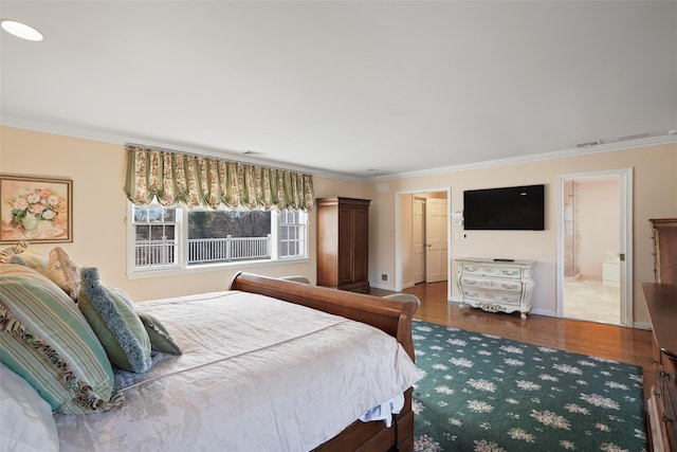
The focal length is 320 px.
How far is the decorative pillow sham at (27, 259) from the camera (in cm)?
178.1
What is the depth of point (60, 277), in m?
1.64
